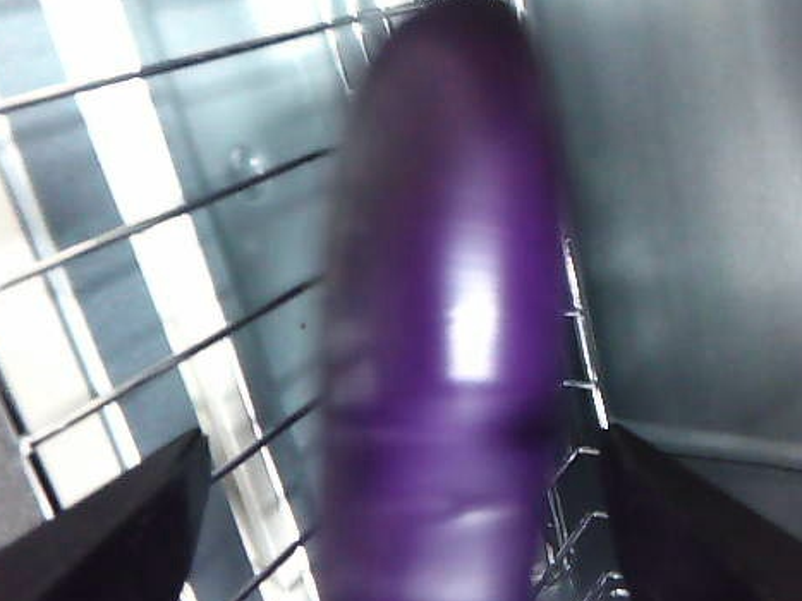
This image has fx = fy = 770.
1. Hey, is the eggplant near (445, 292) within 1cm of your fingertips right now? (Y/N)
N
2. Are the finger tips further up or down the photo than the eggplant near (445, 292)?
down
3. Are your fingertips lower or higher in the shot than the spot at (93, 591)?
higher
